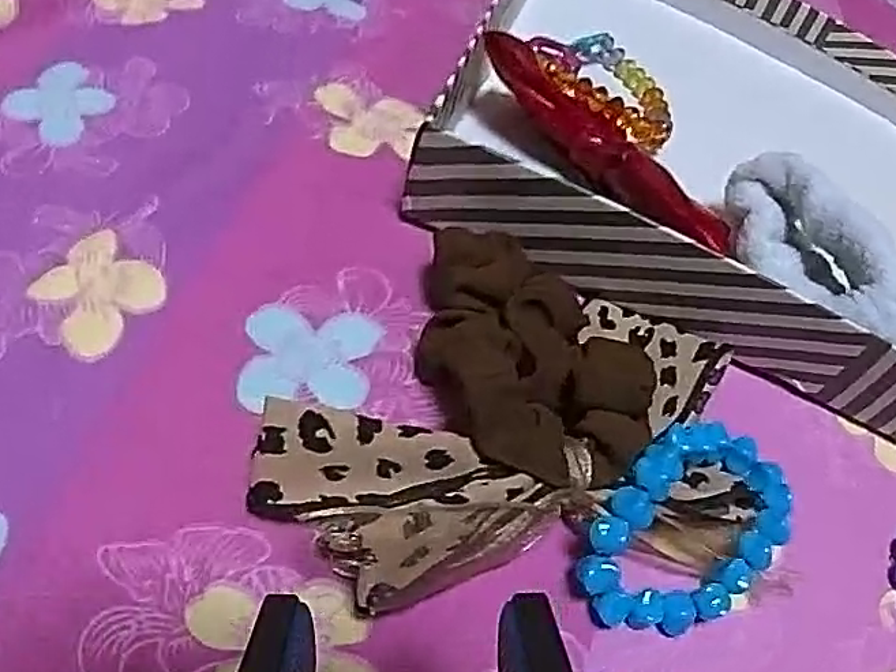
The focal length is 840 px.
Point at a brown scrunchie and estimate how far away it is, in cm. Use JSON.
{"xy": [503, 359], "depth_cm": 20.4}
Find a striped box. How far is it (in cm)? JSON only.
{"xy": [617, 254], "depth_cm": 23.6}
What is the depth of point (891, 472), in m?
0.249
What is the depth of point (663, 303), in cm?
24.5
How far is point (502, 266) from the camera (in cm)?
22.1
